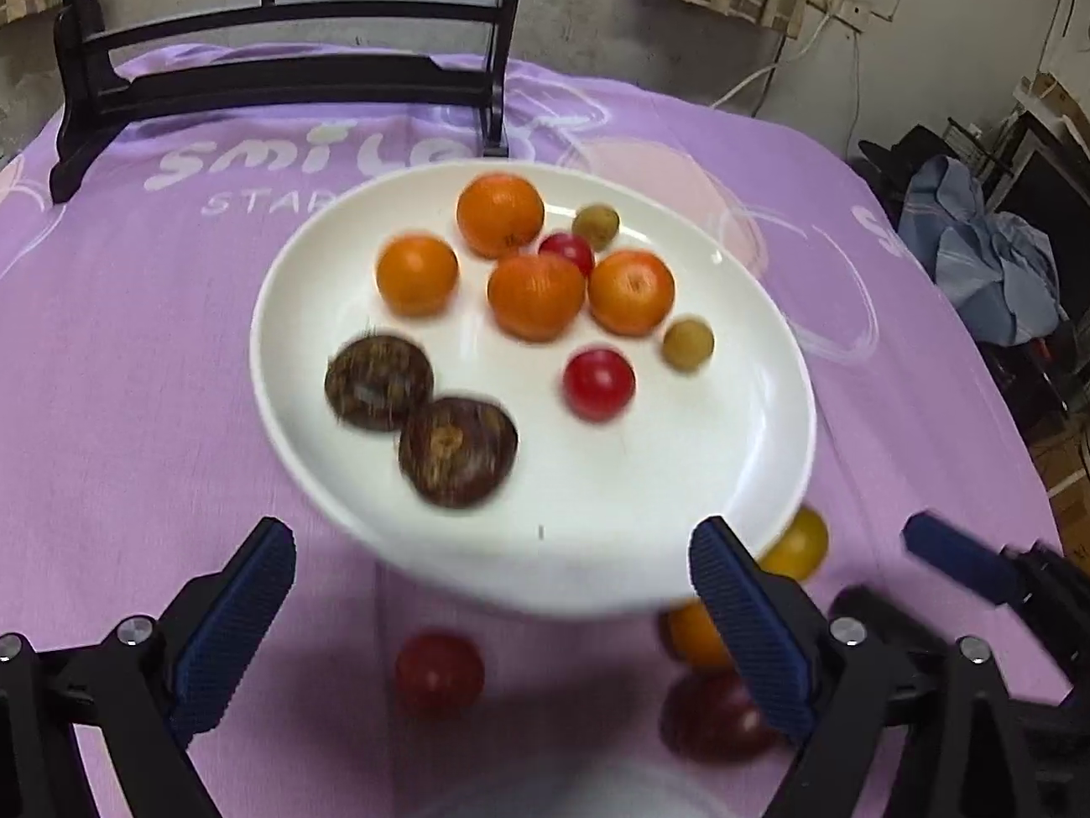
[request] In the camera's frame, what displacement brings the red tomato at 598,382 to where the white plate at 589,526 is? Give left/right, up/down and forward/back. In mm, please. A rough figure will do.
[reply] 6mm to the left, then 55mm down, then 15mm back.
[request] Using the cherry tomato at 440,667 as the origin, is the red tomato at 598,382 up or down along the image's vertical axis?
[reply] Up.
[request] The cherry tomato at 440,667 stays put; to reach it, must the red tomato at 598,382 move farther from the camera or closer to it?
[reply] Closer.
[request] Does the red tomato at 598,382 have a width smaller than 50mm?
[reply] Yep.
